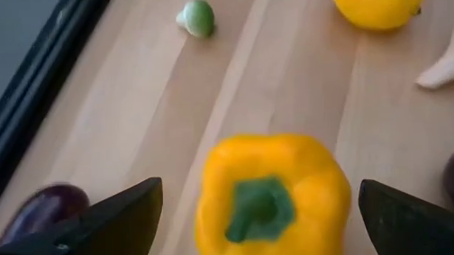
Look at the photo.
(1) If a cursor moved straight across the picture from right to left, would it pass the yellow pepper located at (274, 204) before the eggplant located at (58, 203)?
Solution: yes
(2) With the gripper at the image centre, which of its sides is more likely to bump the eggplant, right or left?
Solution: left
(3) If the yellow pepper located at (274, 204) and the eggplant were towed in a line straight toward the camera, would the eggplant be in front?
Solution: no
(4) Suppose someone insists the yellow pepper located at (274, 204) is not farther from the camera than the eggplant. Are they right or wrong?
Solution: right
